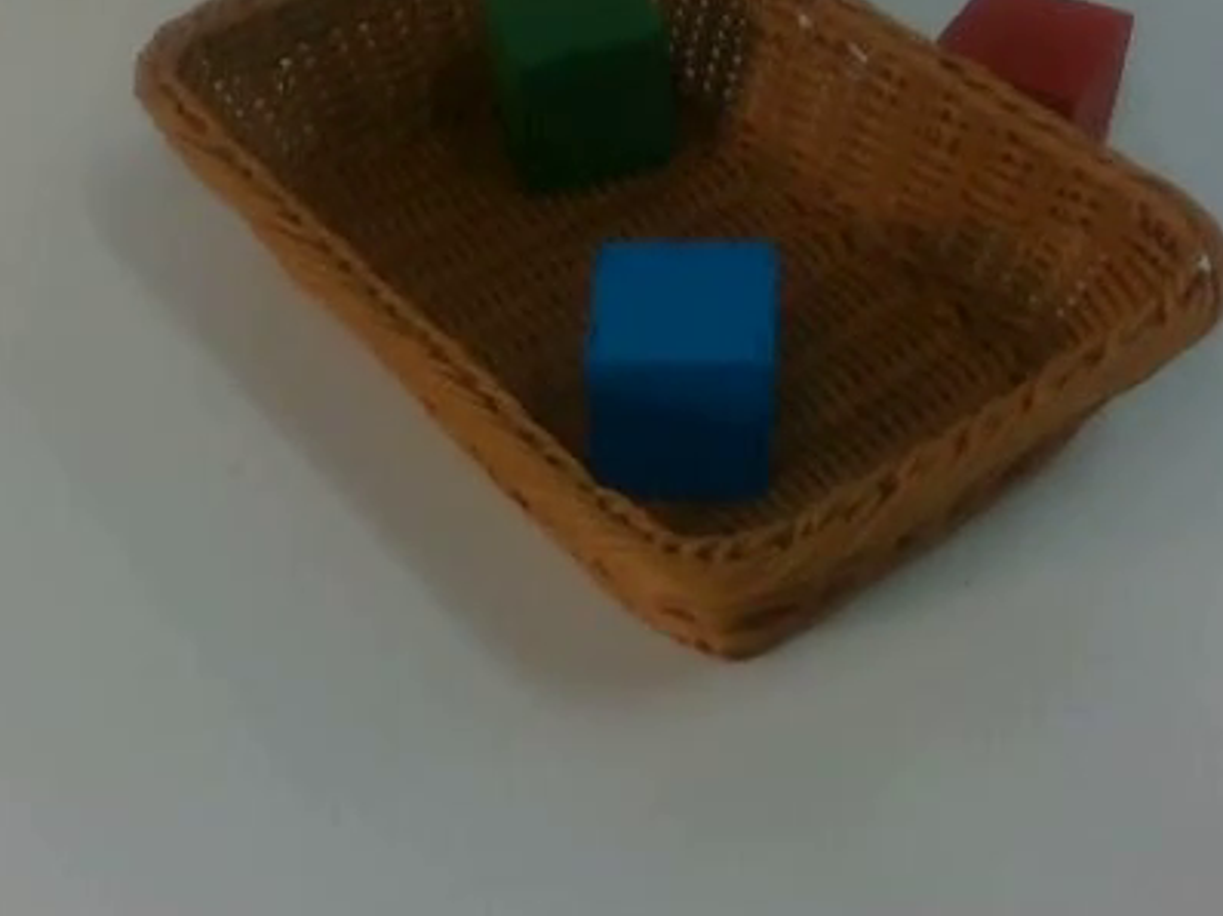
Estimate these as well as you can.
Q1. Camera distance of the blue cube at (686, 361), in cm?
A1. From where the picture was taken, the blue cube at (686, 361) is about 47.9 centimeters away.

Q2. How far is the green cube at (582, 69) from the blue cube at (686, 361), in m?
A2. Taking depth into account, the green cube at (582, 69) and the blue cube at (686, 361) are 0.141 meters apart.

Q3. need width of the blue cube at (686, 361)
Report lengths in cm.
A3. From the image, the width of the blue cube at (686, 361) is estimated at 4.8 centimeters.

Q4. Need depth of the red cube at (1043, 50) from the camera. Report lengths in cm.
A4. In this image, the depth of the red cube at (1043, 50) is roughly 57.5 centimeters.

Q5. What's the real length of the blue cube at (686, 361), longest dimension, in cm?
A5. The object referred to as the blue cube at (686, 361) is roughly 7.0 centimeters long.

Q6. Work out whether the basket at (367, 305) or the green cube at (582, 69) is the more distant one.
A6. Of the basket at (367, 305) and the green cube at (582, 69), the camera is farther from the green cube.

